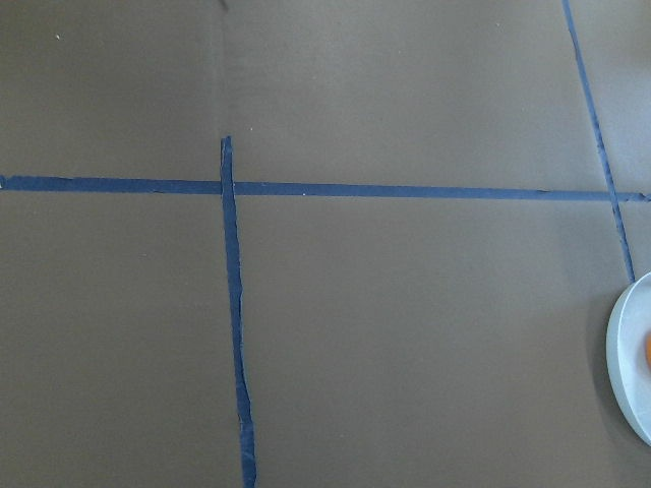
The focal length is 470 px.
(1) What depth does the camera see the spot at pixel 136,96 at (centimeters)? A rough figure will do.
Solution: 33 cm.
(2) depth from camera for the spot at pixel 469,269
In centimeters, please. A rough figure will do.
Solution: 40 cm.
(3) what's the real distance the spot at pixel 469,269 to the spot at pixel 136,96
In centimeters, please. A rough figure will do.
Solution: 29 cm.
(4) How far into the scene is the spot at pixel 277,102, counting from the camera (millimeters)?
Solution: 367 mm.
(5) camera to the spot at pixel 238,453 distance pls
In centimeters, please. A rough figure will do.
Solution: 30 cm.
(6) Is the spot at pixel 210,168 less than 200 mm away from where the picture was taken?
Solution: No.
